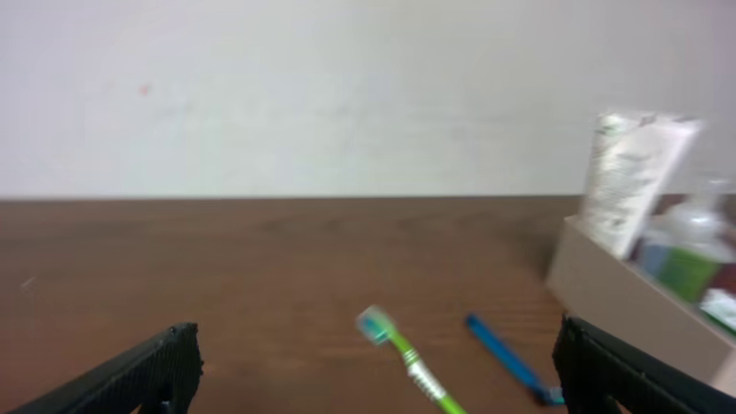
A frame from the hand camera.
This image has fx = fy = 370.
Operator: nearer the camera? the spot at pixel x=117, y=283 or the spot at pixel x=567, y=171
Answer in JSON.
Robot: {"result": "spot at pixel x=117, y=283"}
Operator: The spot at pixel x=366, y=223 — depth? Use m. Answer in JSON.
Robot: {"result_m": 0.557}
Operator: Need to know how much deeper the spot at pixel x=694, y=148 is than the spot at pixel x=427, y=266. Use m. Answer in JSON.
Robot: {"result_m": 0.250}
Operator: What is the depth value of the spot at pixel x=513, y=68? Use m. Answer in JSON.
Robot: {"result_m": 0.580}
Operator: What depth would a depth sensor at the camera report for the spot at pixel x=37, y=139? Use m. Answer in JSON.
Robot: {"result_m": 0.518}
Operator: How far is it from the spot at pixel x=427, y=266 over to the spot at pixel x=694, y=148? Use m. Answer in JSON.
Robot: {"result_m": 0.638}
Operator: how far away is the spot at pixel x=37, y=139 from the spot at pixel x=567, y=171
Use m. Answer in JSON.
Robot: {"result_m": 0.847}
